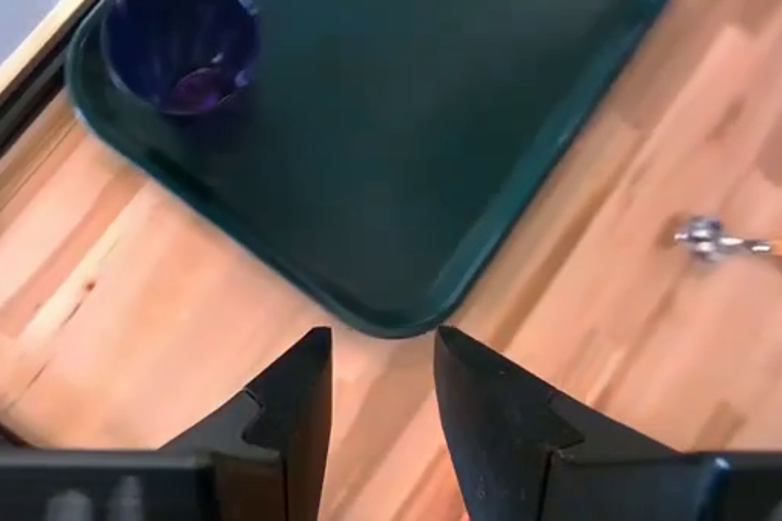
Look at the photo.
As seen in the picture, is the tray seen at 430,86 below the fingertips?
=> no
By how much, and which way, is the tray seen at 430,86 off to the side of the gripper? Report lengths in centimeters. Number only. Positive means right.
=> +6.1
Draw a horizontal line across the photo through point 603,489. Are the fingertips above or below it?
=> above
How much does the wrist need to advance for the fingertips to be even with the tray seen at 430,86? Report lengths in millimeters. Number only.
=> 345
